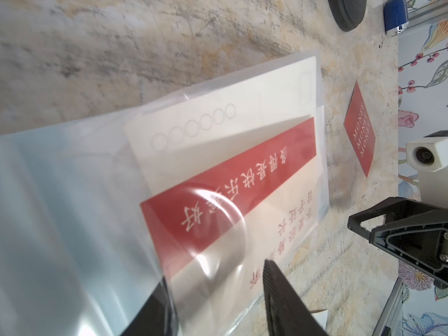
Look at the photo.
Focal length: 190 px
Q1. Give the fingertip-relative position of the red MONEY card near (357,124), gripper frame.
A1. Right: 22.3 centimeters / up: 0.1 centimeters / forward: 25.4 centimeters.

